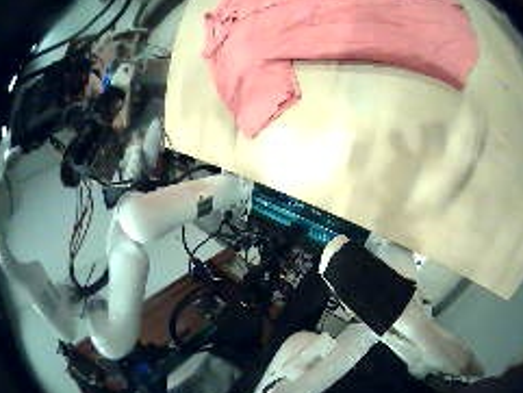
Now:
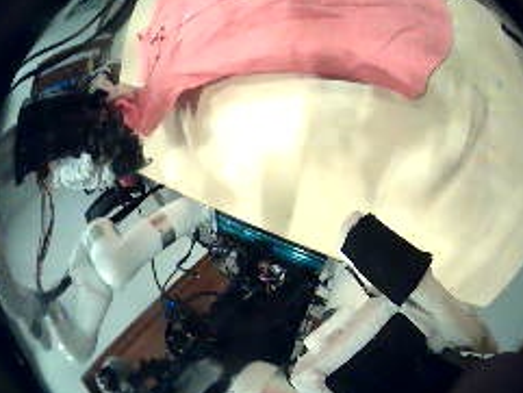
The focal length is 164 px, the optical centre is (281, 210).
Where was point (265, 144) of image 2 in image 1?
[326, 119]
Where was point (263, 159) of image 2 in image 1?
[322, 132]
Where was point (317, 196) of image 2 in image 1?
[370, 167]
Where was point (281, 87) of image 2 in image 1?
[344, 74]
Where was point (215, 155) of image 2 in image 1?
[272, 128]
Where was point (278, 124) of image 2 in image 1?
[340, 103]
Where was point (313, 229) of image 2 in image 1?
[362, 201]
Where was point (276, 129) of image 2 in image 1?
[338, 106]
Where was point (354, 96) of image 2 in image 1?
[403, 87]
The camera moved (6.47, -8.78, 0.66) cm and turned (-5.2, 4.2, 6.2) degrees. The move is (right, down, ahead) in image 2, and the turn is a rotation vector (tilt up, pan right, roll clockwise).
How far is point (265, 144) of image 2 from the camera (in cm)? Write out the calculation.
Match in image 1: (326, 119)
Lens distortion: too large to triangulate
Depth by eye: about 24.0 cm
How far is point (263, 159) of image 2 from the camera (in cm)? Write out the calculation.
Match in image 1: (322, 132)
Lens distortion: too large to triangulate
Depth by eye: about 25.4 cm
